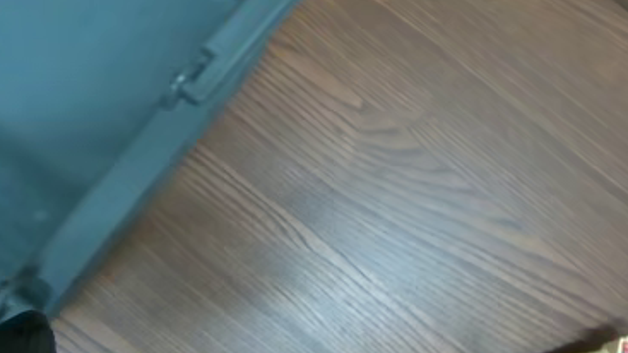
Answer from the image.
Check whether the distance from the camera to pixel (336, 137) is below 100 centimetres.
Yep.
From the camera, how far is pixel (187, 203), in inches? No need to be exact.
Depth: 19 inches.
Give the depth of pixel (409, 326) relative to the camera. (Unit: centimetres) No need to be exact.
I'd say 49 centimetres.
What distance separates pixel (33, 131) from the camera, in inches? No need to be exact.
It's about 18 inches away.
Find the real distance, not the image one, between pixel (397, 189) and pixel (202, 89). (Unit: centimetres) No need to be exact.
Estimated: 33 centimetres.
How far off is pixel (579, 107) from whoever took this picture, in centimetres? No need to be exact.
Depth: 53 centimetres.
